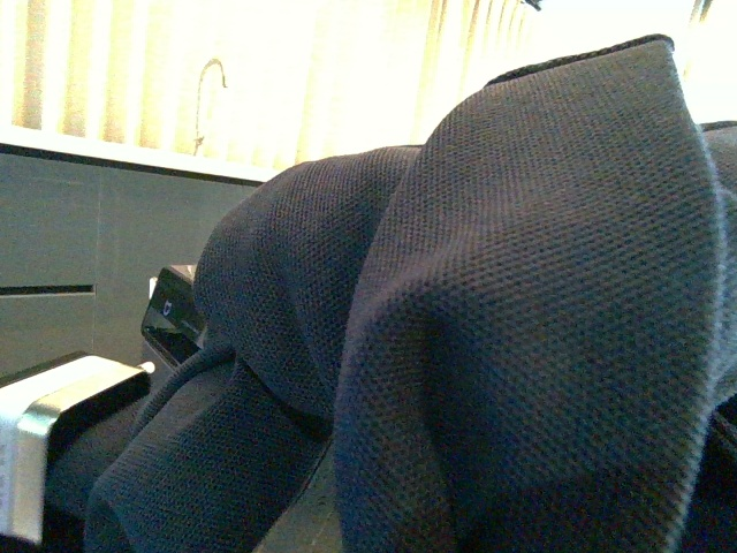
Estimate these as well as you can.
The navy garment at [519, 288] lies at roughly 57 mm from the camera.
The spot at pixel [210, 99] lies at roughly 1456 mm from the camera.
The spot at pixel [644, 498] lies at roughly 55 mm from the camera.
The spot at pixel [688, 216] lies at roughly 57 mm from the camera.
